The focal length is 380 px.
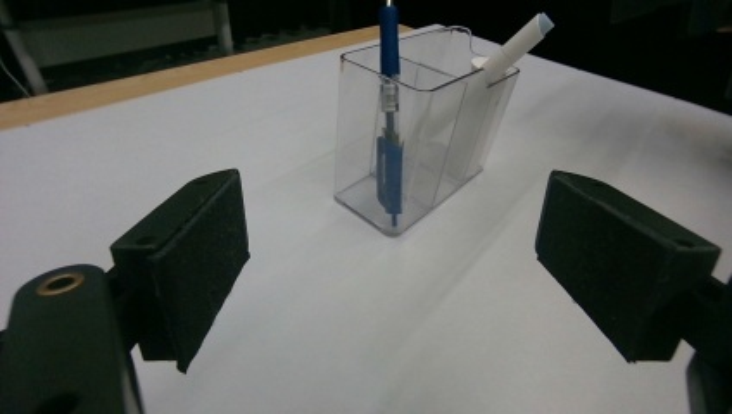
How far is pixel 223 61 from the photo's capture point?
49.9 centimetres

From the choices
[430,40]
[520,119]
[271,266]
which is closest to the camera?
[271,266]

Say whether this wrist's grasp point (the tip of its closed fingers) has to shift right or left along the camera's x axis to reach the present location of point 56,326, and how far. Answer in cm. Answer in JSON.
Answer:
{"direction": "left", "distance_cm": 4.8}

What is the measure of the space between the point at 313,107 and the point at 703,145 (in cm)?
41.4

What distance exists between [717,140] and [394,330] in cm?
44.7

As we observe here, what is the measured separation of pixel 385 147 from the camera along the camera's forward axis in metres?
0.213

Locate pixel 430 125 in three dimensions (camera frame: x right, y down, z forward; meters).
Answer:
(0.035, -0.045, 0.202)

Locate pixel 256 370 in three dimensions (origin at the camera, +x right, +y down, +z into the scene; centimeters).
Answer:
(-5.1, 7.6, 17.4)

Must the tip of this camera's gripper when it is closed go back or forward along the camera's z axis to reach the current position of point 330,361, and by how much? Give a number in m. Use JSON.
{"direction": "forward", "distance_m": 0.073}

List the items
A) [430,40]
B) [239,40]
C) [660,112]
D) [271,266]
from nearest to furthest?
[271,266] → [430,40] → [660,112] → [239,40]

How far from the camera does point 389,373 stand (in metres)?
0.179

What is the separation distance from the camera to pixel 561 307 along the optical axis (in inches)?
8.59

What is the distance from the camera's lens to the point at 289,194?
274 millimetres

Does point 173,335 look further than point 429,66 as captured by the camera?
No

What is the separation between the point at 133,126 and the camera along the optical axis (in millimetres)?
320

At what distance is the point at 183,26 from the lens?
162.0 centimetres

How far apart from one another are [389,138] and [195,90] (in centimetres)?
26.8

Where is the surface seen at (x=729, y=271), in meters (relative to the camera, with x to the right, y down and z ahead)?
(0.246, 0.043, 0.252)

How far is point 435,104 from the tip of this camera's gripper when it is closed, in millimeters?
104

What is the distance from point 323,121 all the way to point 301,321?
0.217 m

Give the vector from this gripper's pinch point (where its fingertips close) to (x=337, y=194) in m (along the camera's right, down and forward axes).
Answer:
(-0.025, -0.005, 0.159)

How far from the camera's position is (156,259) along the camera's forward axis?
64 millimetres

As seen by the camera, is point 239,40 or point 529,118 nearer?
point 529,118

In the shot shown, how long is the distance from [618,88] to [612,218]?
0.536m

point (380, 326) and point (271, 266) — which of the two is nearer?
point (380, 326)

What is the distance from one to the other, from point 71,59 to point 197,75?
1.364 metres

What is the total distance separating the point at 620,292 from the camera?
7.7cm
